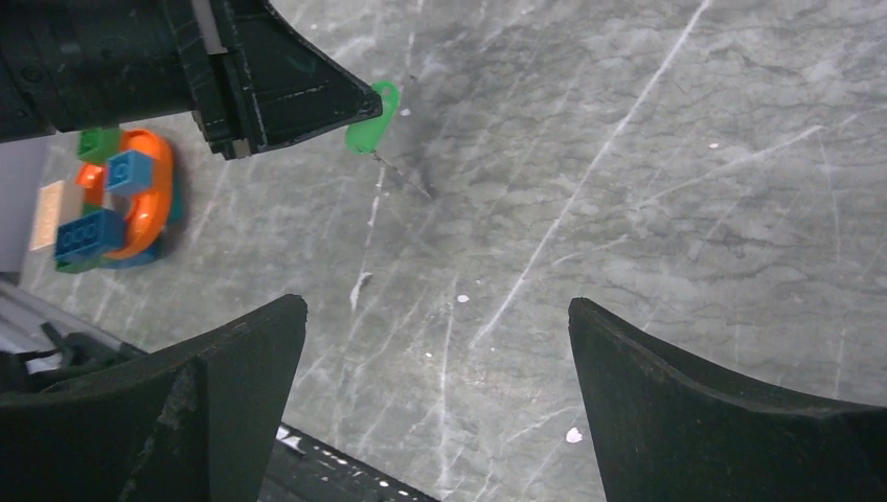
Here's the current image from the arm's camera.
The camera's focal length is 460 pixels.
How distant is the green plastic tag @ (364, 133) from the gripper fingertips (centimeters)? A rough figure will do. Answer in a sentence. From the end effector fingertips to the green plastic tag @ (364, 133) it is 17 centimeters.
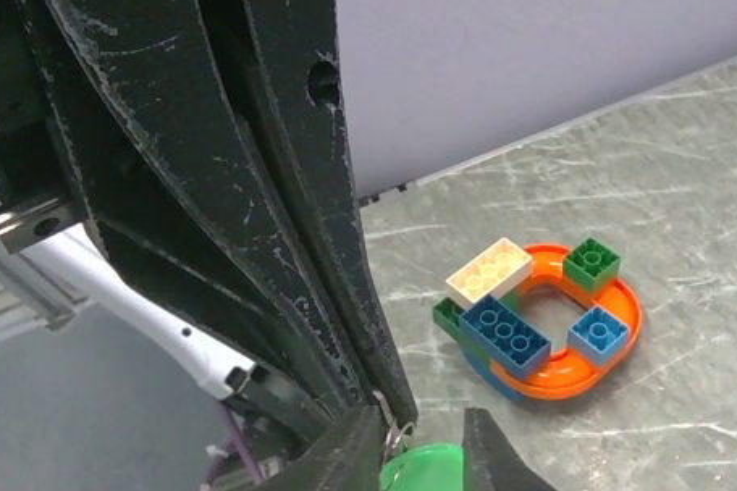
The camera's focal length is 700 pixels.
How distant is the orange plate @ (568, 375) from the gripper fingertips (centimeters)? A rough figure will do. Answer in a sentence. From the end effector fingertips to the orange plate @ (568, 375) it is 38 centimeters.
